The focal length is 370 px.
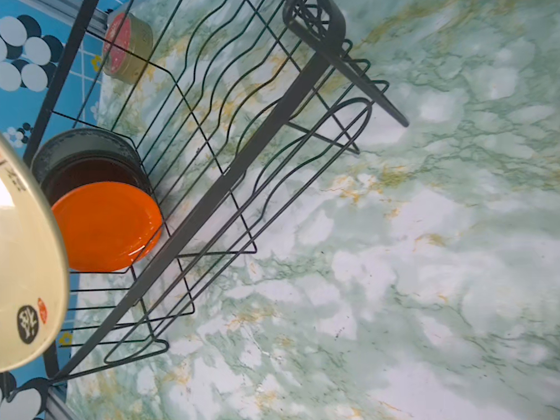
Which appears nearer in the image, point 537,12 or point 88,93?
point 537,12

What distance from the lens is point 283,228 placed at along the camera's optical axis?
0.391m

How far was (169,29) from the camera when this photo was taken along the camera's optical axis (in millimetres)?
569

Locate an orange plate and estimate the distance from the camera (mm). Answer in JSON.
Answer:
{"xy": [107, 227], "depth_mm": 477}

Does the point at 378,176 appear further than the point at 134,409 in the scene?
No

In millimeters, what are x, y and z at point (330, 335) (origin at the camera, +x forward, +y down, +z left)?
(345, 109, -44)

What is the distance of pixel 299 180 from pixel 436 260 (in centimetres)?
14.5

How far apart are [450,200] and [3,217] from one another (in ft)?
0.959

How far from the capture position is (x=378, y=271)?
328 mm

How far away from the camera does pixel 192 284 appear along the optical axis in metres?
0.468

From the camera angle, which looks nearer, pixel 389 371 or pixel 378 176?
pixel 389 371

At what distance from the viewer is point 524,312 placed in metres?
0.269

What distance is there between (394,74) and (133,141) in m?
0.424

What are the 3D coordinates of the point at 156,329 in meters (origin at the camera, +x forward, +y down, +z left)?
(0.504, 0.162, 0.177)

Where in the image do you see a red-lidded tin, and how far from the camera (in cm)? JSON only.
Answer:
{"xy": [126, 48], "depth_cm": 56.9}

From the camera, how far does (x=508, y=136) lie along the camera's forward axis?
28.9cm

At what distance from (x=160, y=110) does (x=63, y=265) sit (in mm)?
457

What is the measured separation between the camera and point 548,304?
0.861 feet

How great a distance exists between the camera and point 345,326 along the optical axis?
339 mm
